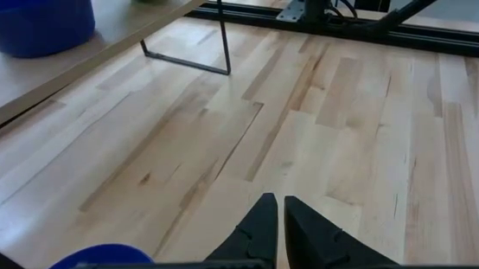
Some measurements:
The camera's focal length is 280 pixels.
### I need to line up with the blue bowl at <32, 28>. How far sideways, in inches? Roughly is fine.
Left: 8 in

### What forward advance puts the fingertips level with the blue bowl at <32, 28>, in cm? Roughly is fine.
About 18 cm

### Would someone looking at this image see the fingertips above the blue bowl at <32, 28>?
No

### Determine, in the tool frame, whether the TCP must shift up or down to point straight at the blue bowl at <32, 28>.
Up

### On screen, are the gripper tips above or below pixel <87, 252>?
Above

